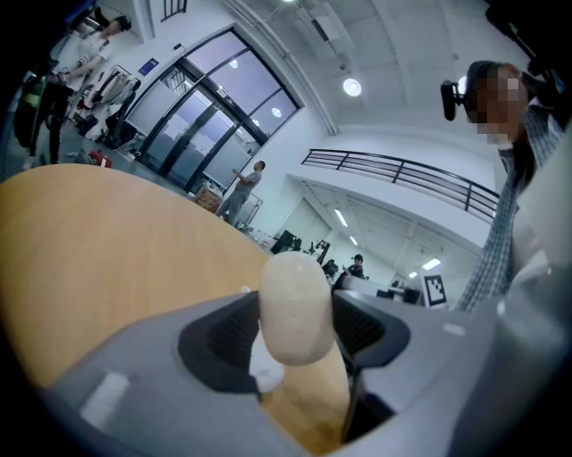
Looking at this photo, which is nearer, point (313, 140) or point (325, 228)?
point (313, 140)

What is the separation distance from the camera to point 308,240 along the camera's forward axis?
17.879ft

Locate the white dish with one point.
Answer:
[265,370]

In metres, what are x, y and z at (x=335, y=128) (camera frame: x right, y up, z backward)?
(1.419, 3.051, -3.520)

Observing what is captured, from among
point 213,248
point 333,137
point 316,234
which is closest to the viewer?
point 213,248

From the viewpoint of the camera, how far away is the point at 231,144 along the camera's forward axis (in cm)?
284.9

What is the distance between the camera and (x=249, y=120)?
2.757m

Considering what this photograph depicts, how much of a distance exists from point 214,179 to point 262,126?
187.6 centimetres

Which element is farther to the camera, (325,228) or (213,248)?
(325,228)

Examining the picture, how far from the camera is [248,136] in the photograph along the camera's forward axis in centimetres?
298.8

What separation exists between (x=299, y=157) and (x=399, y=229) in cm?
330.7

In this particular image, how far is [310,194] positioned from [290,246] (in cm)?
194.3

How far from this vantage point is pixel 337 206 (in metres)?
4.028

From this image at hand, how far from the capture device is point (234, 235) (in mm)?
617

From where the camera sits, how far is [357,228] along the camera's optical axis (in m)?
4.445

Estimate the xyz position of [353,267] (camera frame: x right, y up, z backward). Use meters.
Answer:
(1.329, -0.852, -2.597)

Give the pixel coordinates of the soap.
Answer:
(296, 308)

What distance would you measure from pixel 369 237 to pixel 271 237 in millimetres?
3397

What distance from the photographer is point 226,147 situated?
2.819 metres
